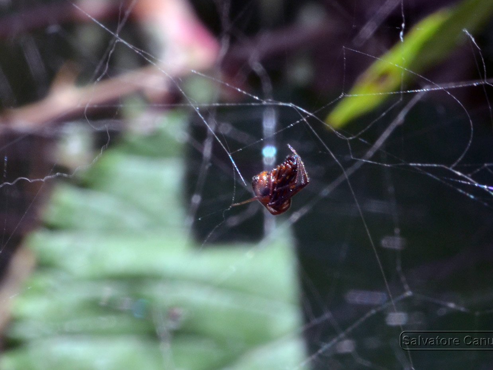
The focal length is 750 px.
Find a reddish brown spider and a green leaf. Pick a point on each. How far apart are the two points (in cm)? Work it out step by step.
Reddish brown spider: at (279, 184), depth ~ 5.5 cm
Green leaf: at (147, 278), depth ~ 7.3 cm
Gap in the image plane ~ 1.6 cm
Depth gap = 7.3 - 5.5 = 1.8 cm
Distance = sqrt(gap in the image plane**2 + depth gap**2) = sqrt(1.6**2 + 1.8**2) = 2.4 cm
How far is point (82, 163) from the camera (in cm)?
7.7
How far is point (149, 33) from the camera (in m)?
0.086
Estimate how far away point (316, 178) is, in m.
0.073
